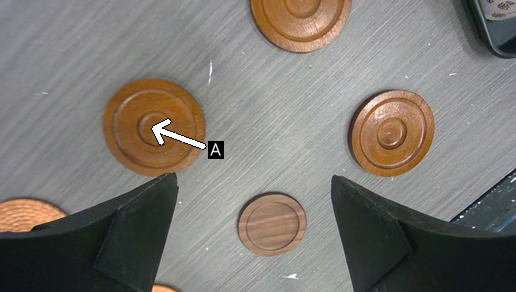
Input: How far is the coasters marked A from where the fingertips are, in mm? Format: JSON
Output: {"answer_mm": 186}
